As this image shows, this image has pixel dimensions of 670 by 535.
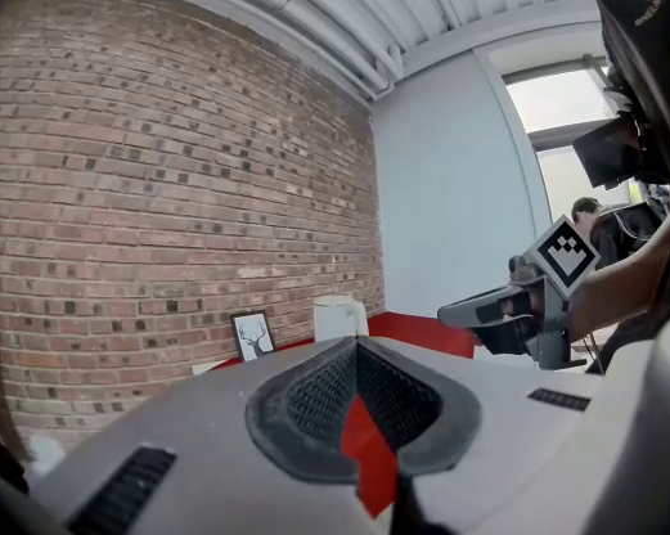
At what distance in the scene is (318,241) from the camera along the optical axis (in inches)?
41.37

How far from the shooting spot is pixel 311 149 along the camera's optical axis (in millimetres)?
1007

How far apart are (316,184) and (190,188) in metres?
0.642

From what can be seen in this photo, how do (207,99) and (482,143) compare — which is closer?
(207,99)

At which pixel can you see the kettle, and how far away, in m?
[338, 319], 0.577 m

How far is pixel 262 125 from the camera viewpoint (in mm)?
790

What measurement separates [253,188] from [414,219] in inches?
41.27

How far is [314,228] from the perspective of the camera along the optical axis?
1032mm

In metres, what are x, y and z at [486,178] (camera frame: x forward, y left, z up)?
(0.895, -0.917, 0.524)

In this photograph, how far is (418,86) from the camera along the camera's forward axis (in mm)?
1101

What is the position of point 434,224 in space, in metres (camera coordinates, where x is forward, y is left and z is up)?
(1.175, -0.661, 0.280)

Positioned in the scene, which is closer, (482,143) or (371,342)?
(371,342)

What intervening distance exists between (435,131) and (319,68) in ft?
3.285

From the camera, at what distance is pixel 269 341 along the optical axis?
0.774m

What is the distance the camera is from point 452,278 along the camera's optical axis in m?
1.111

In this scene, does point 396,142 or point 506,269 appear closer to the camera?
point 506,269

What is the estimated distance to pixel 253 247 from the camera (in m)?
0.807

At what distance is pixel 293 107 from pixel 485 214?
1.309 meters
